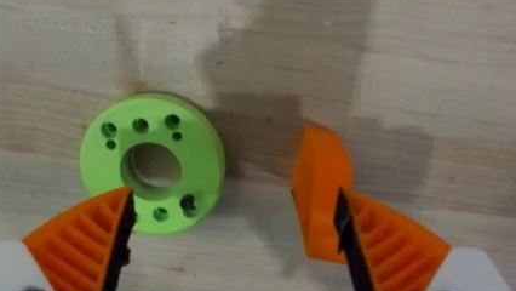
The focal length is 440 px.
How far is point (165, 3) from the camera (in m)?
0.255
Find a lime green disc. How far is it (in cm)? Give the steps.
Position in the image: (150, 118)
Opposite edges: (98, 116), (214, 207)
Apparent span = sqrt((214 - 98)^2 + (207 - 116)^2) = 147 px
Actual span ≈ 8.9 cm
Distance from the camera = focal length * actual span / apparent span = 440 * 8.9 / 147 = 26.6 cm
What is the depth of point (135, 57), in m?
0.267
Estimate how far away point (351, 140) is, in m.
0.285
